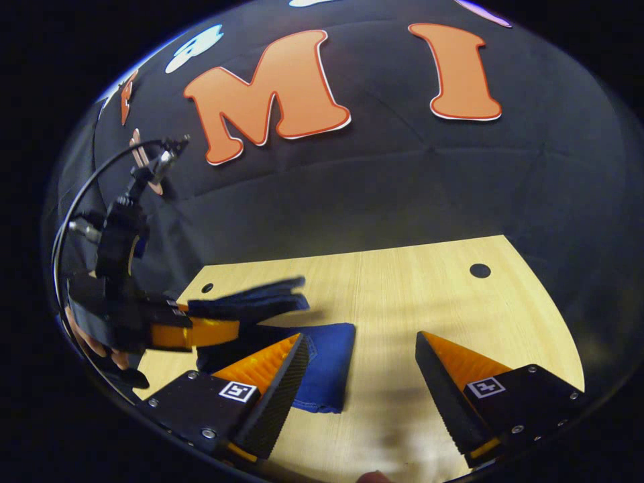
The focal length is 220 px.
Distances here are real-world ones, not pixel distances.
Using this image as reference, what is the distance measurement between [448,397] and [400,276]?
480 mm

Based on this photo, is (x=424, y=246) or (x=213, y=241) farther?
(x=213, y=241)

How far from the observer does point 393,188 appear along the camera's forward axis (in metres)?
0.465

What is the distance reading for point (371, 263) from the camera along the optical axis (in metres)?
0.588

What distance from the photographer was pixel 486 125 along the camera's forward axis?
29.4cm

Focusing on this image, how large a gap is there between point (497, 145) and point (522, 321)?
45.7 centimetres

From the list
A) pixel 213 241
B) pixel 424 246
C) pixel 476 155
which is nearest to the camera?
pixel 476 155

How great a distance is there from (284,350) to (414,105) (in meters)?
0.474

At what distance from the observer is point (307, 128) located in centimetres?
39.2

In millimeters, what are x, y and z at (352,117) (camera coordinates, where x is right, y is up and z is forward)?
(50, 281, 362)

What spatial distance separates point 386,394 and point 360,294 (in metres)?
0.282

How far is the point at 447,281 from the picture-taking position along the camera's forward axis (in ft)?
1.497

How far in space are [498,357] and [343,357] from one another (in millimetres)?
310

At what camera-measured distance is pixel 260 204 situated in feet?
1.830

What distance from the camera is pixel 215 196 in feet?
1.841

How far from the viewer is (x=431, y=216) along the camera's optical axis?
1.649 feet

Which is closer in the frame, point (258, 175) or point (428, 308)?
point (428, 308)

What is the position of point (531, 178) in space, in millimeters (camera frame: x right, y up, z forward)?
(524, 197, 330)

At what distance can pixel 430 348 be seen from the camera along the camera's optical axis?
0.108 meters

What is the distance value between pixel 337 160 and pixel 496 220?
474 millimetres

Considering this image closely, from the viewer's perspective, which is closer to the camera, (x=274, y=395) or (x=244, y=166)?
(x=274, y=395)

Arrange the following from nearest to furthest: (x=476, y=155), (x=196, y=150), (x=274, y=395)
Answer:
(x=274, y=395)
(x=476, y=155)
(x=196, y=150)

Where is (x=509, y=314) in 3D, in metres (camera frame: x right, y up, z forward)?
(0.402, -0.185, 0.310)
